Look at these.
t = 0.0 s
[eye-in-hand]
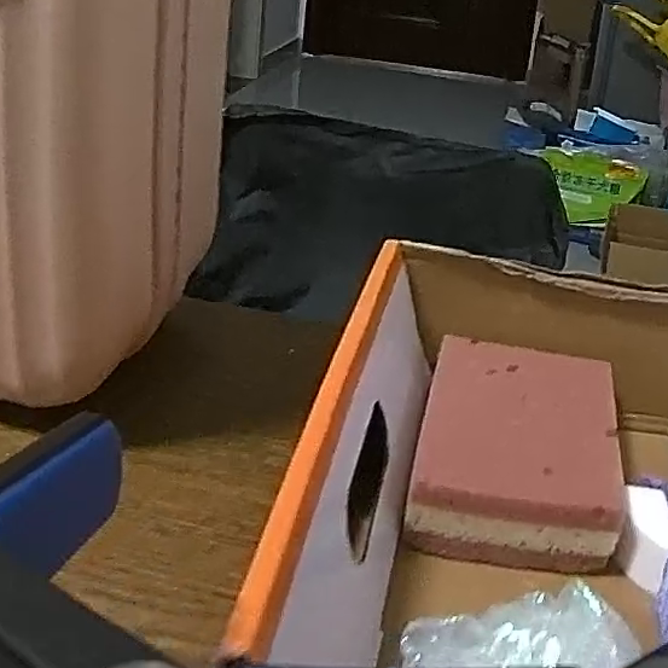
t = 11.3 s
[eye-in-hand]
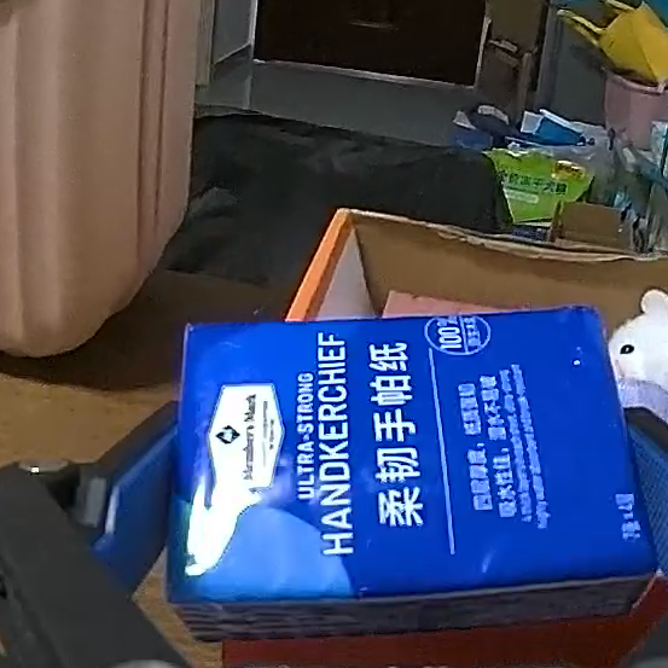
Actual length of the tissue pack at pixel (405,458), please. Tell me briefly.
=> Maybe 0.068 m.
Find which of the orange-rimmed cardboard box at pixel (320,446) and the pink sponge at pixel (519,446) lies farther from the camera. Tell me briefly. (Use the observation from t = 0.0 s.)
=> The pink sponge.
